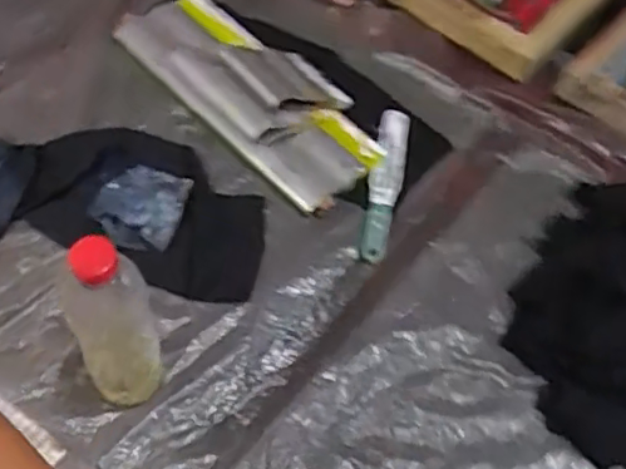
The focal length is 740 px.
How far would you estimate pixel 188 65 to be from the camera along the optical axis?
2.868 ft

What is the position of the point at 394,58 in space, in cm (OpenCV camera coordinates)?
(10.7, -23.3, 98.0)

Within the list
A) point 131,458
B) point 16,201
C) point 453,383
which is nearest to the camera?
point 131,458

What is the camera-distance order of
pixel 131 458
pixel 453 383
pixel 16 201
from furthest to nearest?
pixel 16 201 > pixel 453 383 > pixel 131 458

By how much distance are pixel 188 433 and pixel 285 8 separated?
646 mm

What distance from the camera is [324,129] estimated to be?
87.9 cm

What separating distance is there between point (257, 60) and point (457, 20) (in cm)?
30.8

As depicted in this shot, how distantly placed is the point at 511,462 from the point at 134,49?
2.152 feet

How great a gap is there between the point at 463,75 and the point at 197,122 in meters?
0.355

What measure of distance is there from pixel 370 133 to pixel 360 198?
0.343 ft

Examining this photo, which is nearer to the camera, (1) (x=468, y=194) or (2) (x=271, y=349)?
(2) (x=271, y=349)

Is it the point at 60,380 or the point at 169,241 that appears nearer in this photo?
the point at 60,380

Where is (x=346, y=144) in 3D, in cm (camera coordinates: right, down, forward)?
(4.0, -10.5, 87.0)

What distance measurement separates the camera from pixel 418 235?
83.4 cm

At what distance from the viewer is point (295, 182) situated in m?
0.835

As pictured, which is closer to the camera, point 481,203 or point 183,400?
point 183,400

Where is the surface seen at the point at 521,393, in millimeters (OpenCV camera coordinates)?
(203, 155, 730)

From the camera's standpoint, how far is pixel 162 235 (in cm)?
79.5

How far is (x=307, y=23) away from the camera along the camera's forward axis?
104.7cm

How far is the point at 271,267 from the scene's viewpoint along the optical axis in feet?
2.544

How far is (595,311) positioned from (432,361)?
0.175 m

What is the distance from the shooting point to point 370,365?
28.67 inches

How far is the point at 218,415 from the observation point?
0.691 m
